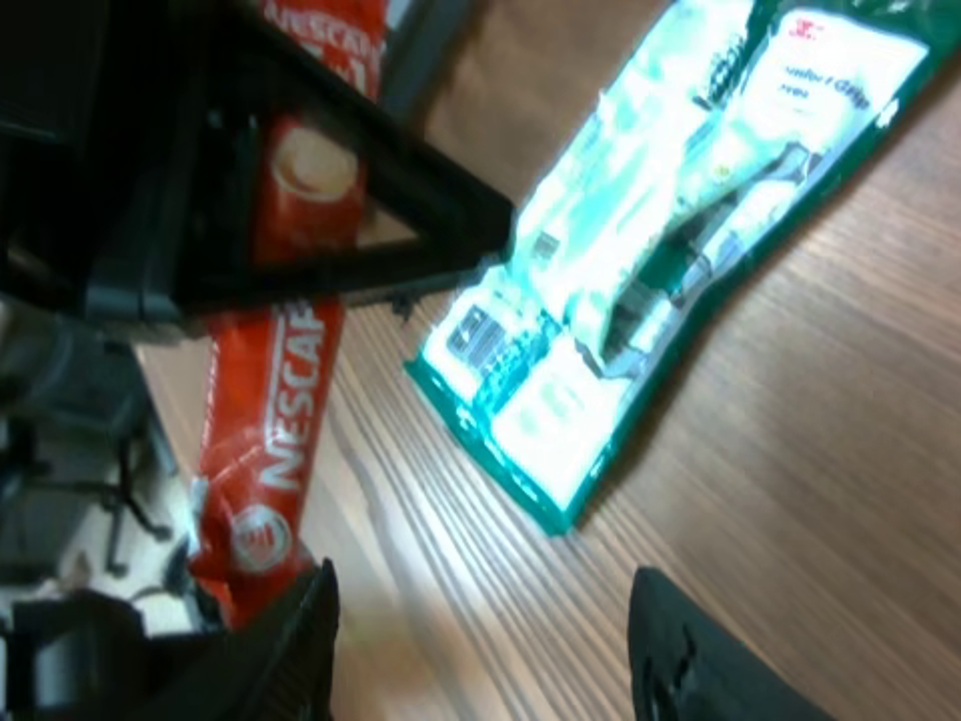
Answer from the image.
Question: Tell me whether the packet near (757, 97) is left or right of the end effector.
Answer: right

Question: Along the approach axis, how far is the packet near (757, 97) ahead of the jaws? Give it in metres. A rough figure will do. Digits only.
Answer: 0.23

